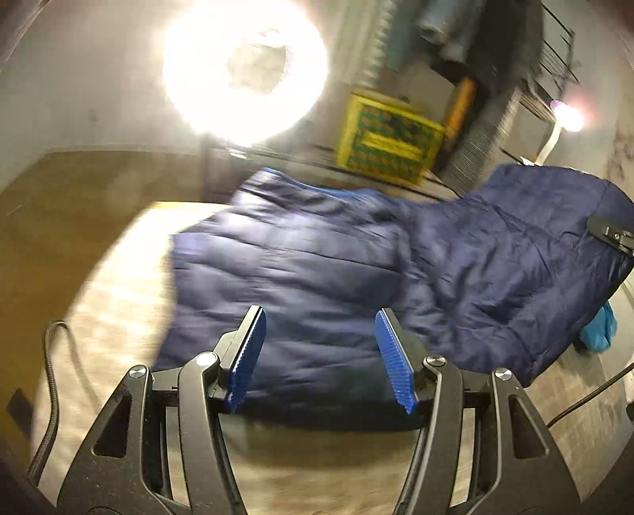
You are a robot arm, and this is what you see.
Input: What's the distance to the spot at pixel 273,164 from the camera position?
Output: 82 centimeters.
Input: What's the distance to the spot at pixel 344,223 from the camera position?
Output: 36 centimeters.
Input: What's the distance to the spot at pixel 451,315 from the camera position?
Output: 25 centimeters.
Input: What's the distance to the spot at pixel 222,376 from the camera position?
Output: 7 centimeters.
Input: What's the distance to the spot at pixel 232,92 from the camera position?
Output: 32 centimeters.
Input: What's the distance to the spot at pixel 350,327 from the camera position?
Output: 21 centimeters.
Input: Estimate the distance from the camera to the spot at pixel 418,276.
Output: 29 centimeters.
